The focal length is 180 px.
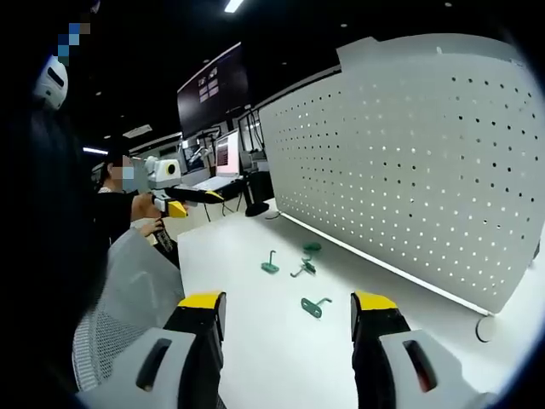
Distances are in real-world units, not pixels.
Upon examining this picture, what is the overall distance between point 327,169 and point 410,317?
329 mm

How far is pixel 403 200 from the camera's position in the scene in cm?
24.2

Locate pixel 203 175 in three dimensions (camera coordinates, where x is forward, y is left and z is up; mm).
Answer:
(4134, 1976, 855)

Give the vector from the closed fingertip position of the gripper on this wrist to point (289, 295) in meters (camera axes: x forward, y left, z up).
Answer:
(0.175, -0.001, -0.101)

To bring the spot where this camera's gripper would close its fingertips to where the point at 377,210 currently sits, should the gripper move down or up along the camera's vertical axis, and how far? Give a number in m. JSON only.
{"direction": "up", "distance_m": 0.054}

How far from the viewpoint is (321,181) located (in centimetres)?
40.4

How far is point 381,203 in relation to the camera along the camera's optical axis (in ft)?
0.925

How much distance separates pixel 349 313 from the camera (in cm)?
23.8

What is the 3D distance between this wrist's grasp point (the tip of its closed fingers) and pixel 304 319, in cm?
17.0

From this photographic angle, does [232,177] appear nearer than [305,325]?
No

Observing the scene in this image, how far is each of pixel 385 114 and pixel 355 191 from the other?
158mm

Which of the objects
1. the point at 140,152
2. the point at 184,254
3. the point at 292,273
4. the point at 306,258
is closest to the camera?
the point at 292,273

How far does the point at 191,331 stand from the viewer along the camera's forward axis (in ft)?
0.196

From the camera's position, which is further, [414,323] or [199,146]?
[199,146]

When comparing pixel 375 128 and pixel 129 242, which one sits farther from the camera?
pixel 129 242

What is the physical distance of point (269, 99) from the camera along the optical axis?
4.380 m

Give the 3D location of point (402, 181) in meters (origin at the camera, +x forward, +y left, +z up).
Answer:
(0.233, -0.186, 0.043)

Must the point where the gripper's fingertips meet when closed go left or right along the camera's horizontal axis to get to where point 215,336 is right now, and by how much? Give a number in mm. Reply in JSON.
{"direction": "left", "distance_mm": 44}

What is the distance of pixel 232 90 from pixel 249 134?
5183 mm

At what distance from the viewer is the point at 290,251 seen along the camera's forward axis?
1.414 feet

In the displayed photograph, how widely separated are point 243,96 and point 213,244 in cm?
58.9

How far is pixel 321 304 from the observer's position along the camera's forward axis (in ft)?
0.884

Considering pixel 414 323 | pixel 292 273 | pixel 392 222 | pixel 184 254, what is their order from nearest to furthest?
pixel 414 323 < pixel 392 222 < pixel 292 273 < pixel 184 254

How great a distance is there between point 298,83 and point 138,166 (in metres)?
5.420

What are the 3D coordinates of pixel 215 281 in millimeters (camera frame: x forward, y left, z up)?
(362, 151, -162)

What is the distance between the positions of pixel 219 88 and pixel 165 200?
2.211ft

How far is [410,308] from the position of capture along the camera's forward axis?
0.204 metres
